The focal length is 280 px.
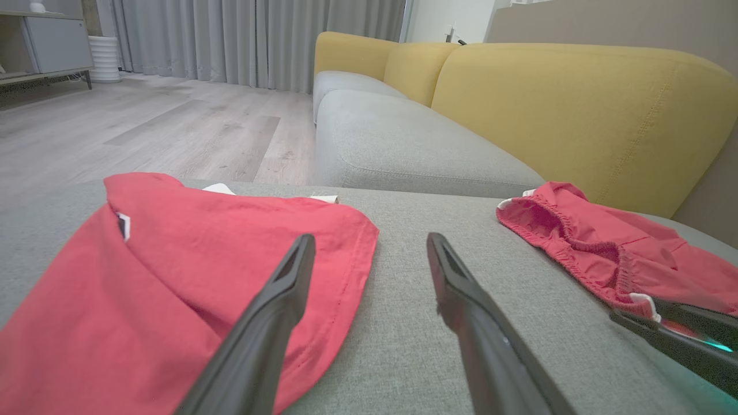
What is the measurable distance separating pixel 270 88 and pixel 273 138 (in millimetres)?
1879

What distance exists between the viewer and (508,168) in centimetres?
68.5

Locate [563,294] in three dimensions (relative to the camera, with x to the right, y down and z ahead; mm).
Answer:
(165, 63, 237)

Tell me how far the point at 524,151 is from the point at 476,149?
8.55 inches

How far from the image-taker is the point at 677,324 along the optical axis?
20.3 cm

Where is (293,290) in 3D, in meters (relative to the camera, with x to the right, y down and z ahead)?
(-0.021, 0.019, 0.077)

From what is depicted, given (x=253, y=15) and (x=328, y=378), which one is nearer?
(x=328, y=378)

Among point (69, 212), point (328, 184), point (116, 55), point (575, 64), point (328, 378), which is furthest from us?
point (116, 55)

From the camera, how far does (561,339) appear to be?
0.20 meters

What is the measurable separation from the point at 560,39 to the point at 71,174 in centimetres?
195.5

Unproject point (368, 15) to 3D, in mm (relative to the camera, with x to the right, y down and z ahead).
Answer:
(-14, -2221, 2989)

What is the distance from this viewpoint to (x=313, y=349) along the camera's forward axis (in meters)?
0.15

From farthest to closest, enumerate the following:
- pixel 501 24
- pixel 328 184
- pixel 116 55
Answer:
pixel 116 55 > pixel 501 24 > pixel 328 184

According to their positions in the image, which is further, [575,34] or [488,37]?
[488,37]

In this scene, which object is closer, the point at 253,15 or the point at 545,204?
the point at 545,204

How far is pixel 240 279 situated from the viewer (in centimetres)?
17.2

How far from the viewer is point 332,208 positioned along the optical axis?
0.833 feet

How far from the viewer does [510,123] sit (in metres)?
0.92

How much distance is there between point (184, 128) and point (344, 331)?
6.090ft

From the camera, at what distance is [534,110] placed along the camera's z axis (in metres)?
0.83

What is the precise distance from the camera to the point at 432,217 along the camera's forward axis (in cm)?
32.9

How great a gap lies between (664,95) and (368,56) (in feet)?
7.72

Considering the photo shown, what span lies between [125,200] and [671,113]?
88.5 centimetres
